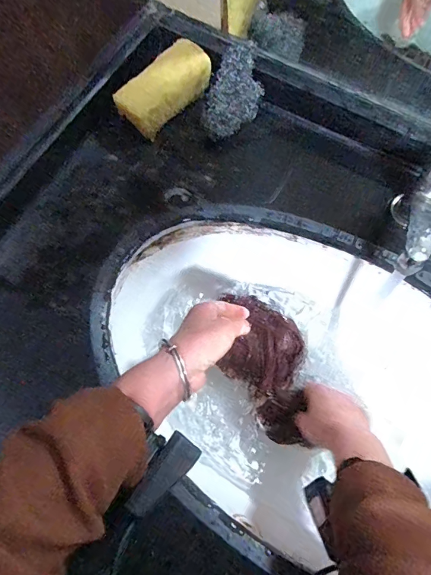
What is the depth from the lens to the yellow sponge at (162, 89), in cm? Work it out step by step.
Edge pixels: (129, 121), (203, 50)
Physical size parallel to the image plane ≈ 12.6 cm
Size in pixels = √((203 - 129)² + (121 - 50)²) = 103 px
Focal length ≈ 390 px
Distance = focal length · physical size / size in pixels = 390 · 12.6 / 103 = 47.7 cm
